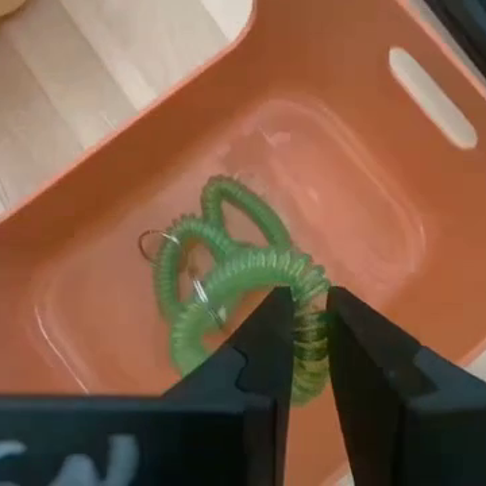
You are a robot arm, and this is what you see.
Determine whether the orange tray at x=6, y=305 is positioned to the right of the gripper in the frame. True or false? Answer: False.
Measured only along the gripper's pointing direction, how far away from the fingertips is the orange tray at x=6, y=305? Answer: Around 7.5 cm.
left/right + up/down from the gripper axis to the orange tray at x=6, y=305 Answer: 12.8 cm left; 3.8 cm down.
